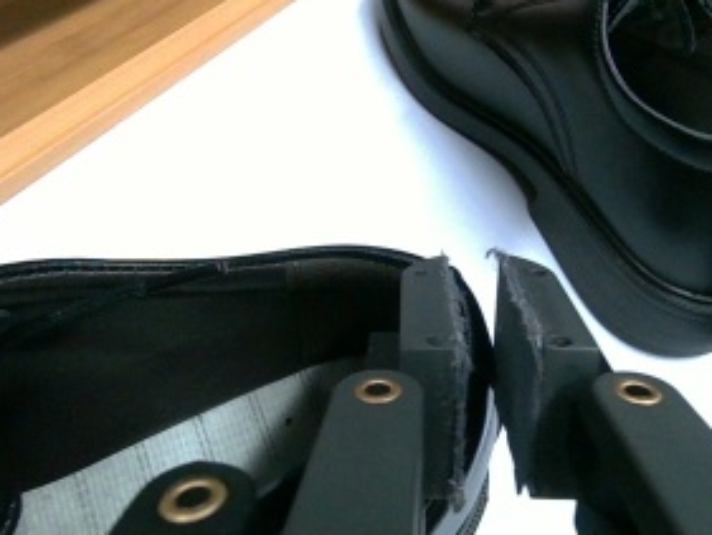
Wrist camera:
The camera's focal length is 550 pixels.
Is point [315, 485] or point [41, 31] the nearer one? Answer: Point [315, 485]
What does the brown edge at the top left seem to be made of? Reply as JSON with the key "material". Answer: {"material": "wood"}
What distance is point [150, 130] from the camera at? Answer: 271 millimetres
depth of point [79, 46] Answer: 297 millimetres
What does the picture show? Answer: A gripper's two dark jaws are positioned at the rim of a black shoe, with another black shoe nearby on a white surface.
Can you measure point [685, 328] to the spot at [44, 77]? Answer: 310 millimetres
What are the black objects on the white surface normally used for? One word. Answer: Walking
